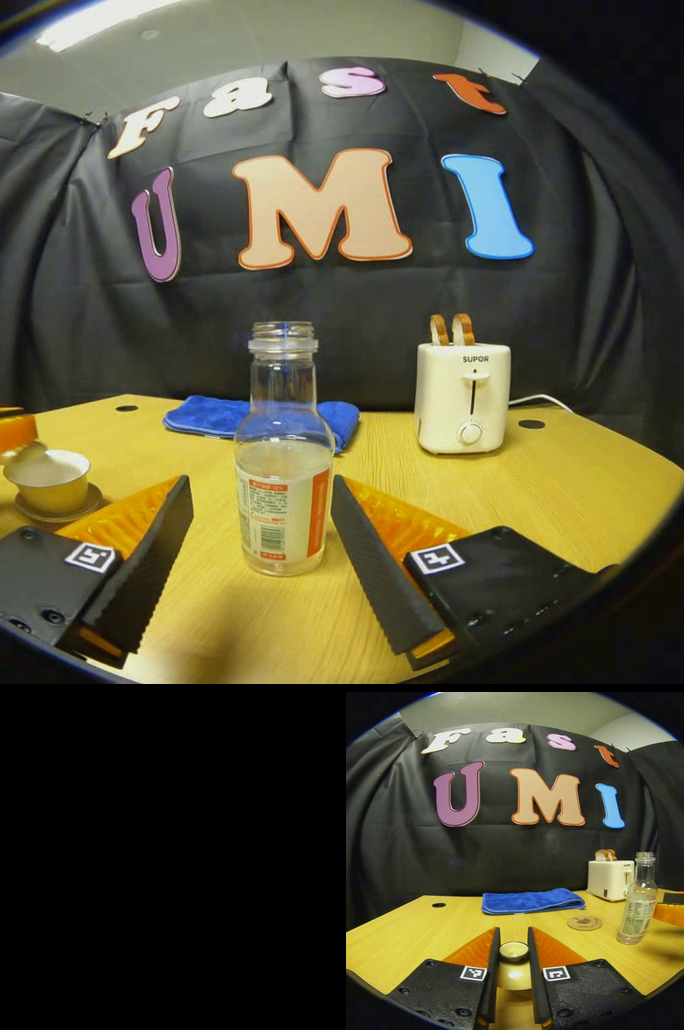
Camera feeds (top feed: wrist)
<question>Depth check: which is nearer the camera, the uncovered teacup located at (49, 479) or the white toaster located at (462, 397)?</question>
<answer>The uncovered teacup.</answer>
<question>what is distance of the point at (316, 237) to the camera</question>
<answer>60.2 centimeters.</answer>
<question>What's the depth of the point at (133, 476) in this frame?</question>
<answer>26.8 centimeters.</answer>
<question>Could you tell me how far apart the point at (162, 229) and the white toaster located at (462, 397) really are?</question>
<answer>79.2 centimeters.</answer>
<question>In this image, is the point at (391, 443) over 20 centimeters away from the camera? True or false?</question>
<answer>True.</answer>
